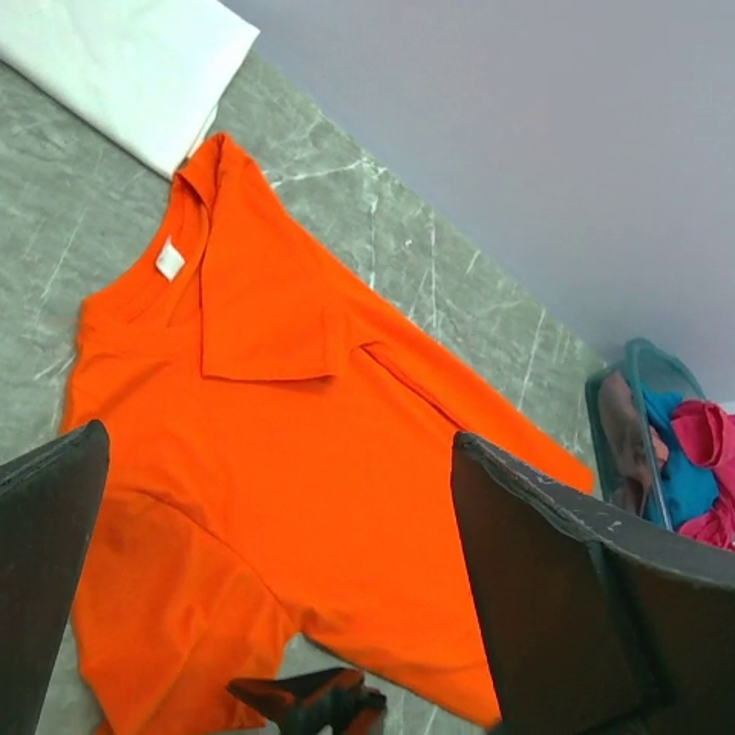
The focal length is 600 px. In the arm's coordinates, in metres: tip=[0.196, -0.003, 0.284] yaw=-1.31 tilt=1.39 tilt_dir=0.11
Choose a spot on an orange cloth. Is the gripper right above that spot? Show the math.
Orange cloth: at (280, 414)
Spot straight below the gripper: (3, 563)
Error right in the image ≈ 0.189 m
Error up in the image ≈ 0.140 m
Image right, in the arm's axes = (cos(yaw), sin(yaw)) = (cos(-1.31), sin(-1.31)) = (0.258, -0.966)
Image up, in the arm's axes = (-sin(yaw), cos(yaw)) = (0.966, 0.258)
Move = error right × image right + error up × image up = 0.189 × (0.258, -0.966) + 0.140 × (0.966, 0.258) = (0.184, -0.146) m
New position = tip + move = (0.196, -0.003) + (0.184, -0.146) = (0.380, -0.149) m
Length of the move = √(0.184² + (-0.146)²) = 0.235 m
Lined up (within 0.02 m)? 0.235 ≥ 0.02, so no
